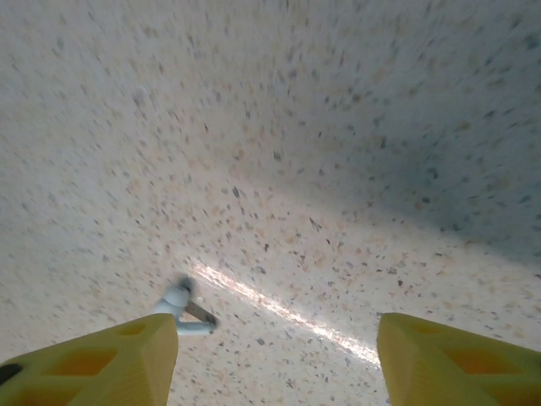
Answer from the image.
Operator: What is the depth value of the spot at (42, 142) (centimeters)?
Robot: 20.0
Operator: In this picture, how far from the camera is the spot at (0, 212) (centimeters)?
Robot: 22.4
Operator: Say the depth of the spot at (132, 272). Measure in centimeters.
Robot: 18.7
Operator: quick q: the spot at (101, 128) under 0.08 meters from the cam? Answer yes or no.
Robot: no
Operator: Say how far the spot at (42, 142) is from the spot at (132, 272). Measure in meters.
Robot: 0.099
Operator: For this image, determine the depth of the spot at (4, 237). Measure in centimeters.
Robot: 22.5
